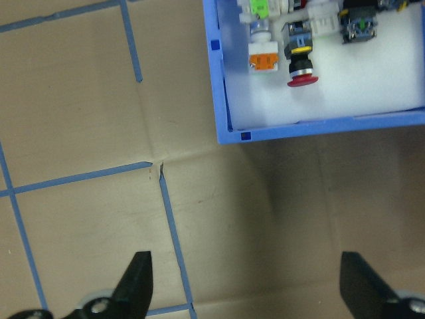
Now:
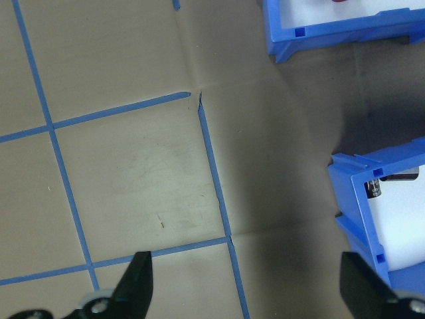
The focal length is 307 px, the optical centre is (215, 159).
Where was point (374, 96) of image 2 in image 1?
[333, 171]
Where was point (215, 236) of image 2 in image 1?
[177, 303]
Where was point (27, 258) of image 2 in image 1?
out of view
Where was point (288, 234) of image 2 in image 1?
[249, 303]
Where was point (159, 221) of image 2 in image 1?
hidden
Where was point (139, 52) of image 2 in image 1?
[100, 121]
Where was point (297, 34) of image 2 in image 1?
[243, 138]
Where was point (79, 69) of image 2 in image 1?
[40, 136]
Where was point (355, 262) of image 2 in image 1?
on the gripper
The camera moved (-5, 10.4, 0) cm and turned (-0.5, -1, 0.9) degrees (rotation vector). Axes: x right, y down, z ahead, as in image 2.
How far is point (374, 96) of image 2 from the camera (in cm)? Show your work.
In image 1: (333, 171)
Lens distortion: small
With the camera's turn undone = (333, 171) rotated by (0.5, 1, -0.9) degrees = (339, 166)
Parallax in y = 166 - 96 = 70 px
Pixels from centre = 166 - 159 = 7 px
Depth = (focal length * move down - pixels from centre * move ahead) / parallax = (307 * 10.4 - 7 * 0) / 70 = (3192.8 - 0) / 70 = 3192.8 / 70 = 45.6 cm
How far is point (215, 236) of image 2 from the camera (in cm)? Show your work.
In image 1: (177, 303)
Lens distortion: small
With the camera's turn undone = (177, 303) rotated by (0.5, 1, -0.9) degrees = (185, 300)
Parallax in y = 300 - 236 = 64 px
Pixels from centre = 300 - 159 = 141 px
Depth = (focal length * move down - pixels from centre * move ahead) / parallax = (307 * 10.4 - 141 * 0) / 64 = (3192.8 - 0) / 64 = 3192.8 / 64 = 49.9 cm
